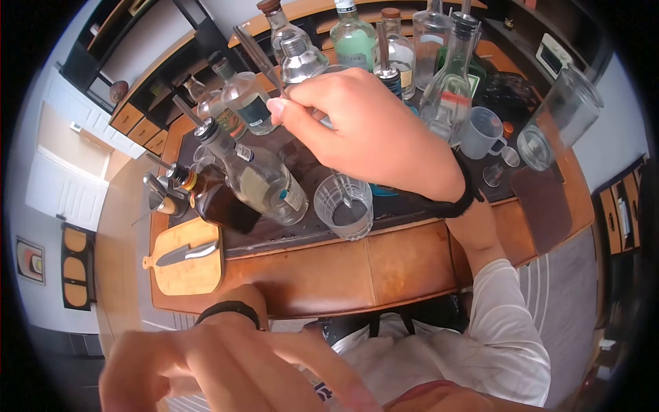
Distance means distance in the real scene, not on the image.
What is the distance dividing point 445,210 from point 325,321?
562 millimetres

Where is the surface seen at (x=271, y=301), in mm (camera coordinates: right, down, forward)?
(-119, 171, 365)

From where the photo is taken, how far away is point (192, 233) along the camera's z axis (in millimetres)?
431

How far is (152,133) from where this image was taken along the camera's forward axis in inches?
50.46

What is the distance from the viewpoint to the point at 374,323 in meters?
0.487

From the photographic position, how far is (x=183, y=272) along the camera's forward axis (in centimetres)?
40.8

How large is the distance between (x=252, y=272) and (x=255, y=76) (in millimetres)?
405

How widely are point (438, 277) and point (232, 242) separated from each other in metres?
0.414

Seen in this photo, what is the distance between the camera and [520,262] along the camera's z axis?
0.270 metres

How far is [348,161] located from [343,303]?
0.282 metres

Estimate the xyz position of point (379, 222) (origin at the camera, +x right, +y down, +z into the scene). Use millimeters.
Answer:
(80, 17, 359)

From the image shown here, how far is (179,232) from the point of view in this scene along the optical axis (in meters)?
0.445

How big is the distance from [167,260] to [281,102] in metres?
0.555

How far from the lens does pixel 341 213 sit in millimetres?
376

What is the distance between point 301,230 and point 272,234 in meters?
0.064

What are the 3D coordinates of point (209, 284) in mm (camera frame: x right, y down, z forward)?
(-272, 159, 385)

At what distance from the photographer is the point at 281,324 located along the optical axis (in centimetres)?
98.5

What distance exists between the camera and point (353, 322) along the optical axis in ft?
1.715
